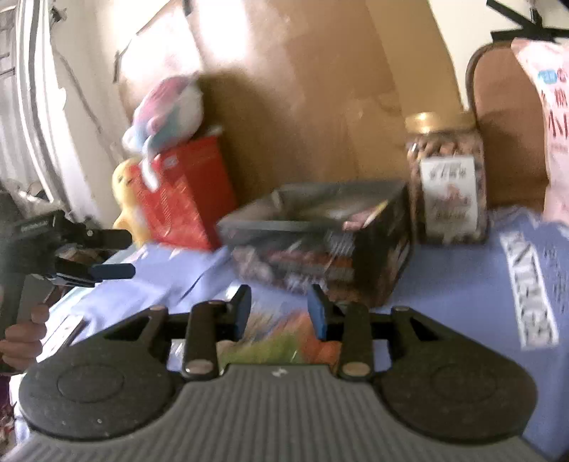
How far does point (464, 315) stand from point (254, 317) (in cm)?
19.6

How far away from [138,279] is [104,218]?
1.393ft

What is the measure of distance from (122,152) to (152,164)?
0.421 meters

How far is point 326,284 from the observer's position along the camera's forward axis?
0.239 metres

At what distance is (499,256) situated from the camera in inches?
7.86

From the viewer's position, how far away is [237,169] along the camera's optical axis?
1.692 feet

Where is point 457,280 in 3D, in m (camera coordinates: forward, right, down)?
(0.205, 0.169, 0.049)

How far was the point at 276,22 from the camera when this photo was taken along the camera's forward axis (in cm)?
32.1

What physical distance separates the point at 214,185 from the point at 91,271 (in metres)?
0.276

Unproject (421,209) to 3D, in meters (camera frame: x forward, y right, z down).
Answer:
(0.270, 0.163, -0.022)

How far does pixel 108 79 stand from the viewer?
1.946 ft

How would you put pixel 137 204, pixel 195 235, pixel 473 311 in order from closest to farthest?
1. pixel 473 311
2. pixel 195 235
3. pixel 137 204

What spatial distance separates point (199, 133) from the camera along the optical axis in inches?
19.86

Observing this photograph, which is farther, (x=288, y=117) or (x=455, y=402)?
(x=288, y=117)

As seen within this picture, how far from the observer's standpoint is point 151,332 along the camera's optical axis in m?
0.069

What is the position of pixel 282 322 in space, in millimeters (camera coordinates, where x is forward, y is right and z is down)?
(237, 4, 87)

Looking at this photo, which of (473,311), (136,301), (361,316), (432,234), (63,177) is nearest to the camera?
(361,316)

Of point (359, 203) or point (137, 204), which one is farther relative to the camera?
point (137, 204)

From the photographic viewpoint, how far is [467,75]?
232mm

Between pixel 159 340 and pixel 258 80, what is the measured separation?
0.433 m

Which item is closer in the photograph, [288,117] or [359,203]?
[359,203]

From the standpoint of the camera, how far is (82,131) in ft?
2.054

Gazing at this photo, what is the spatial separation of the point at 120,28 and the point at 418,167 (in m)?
0.802
